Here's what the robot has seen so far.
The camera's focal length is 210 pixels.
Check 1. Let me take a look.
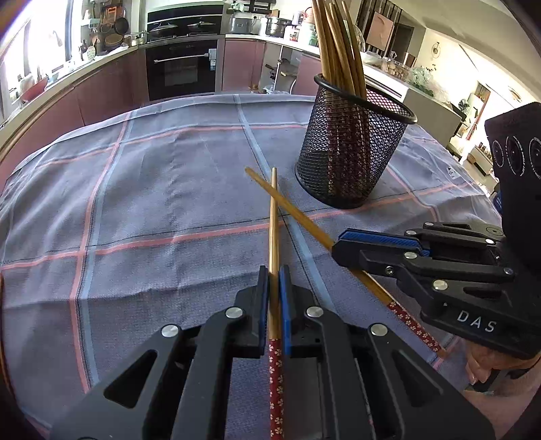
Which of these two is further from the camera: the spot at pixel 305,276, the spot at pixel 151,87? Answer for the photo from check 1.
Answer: the spot at pixel 151,87
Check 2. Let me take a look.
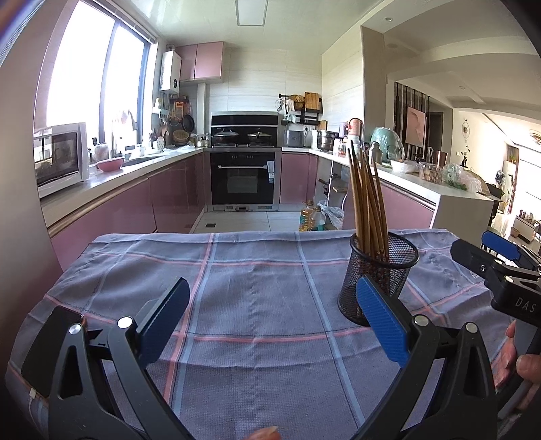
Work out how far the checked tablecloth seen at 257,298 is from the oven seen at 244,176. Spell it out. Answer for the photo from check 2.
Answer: ninety inches
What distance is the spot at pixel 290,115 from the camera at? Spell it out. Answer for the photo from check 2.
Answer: one hundred five inches
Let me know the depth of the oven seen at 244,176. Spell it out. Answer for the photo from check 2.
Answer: ninety-seven inches
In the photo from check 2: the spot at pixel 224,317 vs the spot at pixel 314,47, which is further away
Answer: the spot at pixel 314,47
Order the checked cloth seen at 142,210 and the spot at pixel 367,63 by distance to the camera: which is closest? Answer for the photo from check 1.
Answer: the checked cloth seen at 142,210
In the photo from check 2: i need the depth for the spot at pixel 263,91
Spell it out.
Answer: one hundred one inches
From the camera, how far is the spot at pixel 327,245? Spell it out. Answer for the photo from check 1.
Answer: five inches
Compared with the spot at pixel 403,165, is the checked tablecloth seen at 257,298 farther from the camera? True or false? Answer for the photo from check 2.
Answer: false
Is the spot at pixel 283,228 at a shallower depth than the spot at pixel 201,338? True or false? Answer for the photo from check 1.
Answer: false
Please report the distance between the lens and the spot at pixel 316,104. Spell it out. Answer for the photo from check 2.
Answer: one hundred four inches
